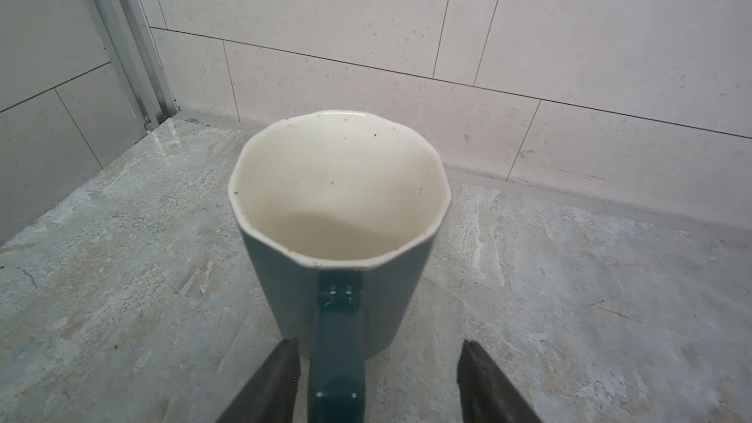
Prompt: In a depth map from this camera where larger values mean farther, would the teal faceted ceramic mug at <340, 195> have a smaller value than the handle at <337, 357>?
Response: No

Prompt: If the image were displayed upside down on a monitor, which of the handle at <337, 357> or the teal faceted ceramic mug at <340, 195> would a viewer see further up the screen?
Response: The handle

Prompt: Would the handle at <337, 357> take up less of the picture if it were relocated to the teal faceted ceramic mug at <340, 195>'s position?
Response: Yes

Prompt: Scanning the photo bottom row first and moving up, which gets encountered later, the handle at <337, 357> or the teal faceted ceramic mug at <340, 195>?
Response: The teal faceted ceramic mug

